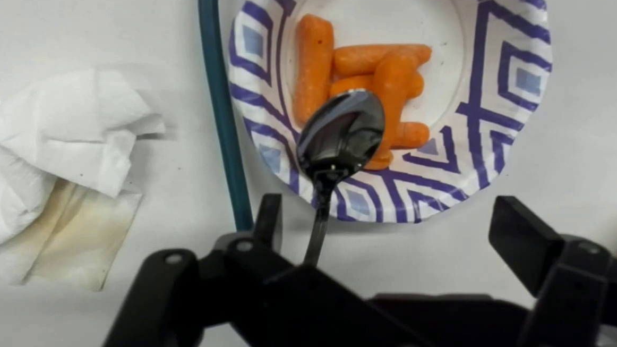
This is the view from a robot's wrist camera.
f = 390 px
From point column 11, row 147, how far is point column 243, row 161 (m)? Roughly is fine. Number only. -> 0.10
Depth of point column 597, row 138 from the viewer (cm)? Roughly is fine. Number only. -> 25
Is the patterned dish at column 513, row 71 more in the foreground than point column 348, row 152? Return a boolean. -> False
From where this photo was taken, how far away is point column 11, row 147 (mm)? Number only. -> 156
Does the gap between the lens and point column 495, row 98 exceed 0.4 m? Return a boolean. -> False
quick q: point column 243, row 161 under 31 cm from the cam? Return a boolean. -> True
